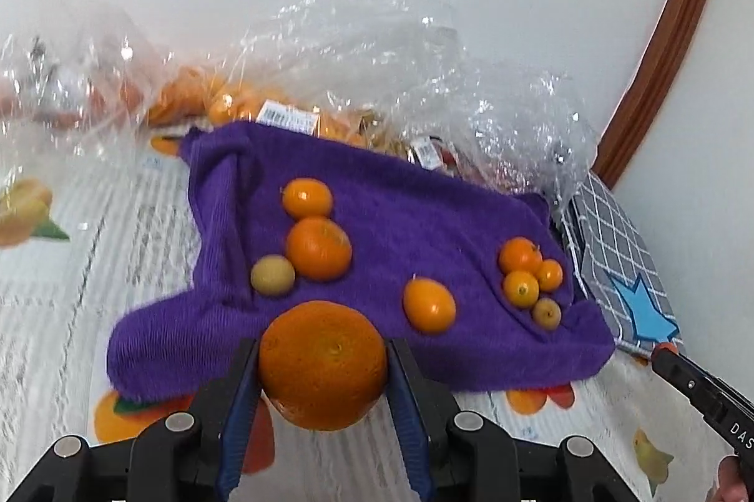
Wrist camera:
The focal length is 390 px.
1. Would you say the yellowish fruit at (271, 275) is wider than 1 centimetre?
yep
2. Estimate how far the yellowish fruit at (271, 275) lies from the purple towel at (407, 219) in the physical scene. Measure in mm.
about 171 millimetres
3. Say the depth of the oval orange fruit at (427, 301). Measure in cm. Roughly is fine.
about 23 centimetres
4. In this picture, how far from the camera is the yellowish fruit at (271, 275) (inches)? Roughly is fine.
about 8 inches
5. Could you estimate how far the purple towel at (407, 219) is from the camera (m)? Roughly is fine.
about 0.34 metres
